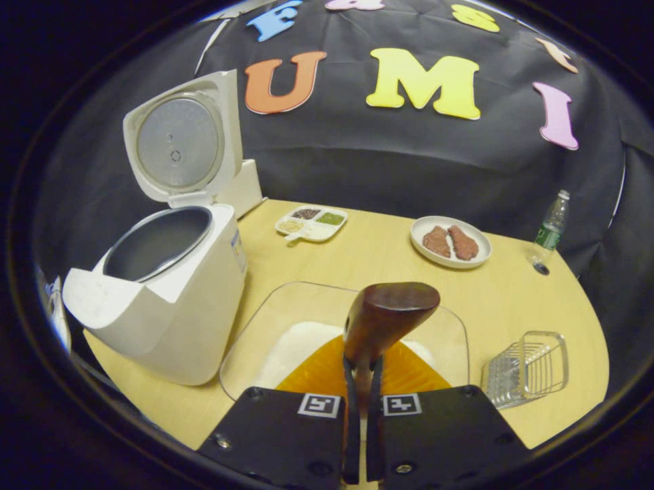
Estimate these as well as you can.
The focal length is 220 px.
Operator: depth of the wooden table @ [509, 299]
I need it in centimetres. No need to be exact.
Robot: 30 cm
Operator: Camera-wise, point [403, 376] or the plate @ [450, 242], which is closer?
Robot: point [403, 376]
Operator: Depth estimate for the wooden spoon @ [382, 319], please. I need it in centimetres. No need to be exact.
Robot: 7 cm
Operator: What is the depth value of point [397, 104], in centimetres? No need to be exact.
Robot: 51 cm
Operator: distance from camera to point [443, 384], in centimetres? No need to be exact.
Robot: 7 cm
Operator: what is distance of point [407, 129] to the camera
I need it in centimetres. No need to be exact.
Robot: 54 cm
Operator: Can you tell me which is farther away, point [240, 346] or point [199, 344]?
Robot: point [240, 346]
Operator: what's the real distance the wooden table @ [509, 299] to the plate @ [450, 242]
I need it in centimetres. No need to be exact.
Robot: 22 cm
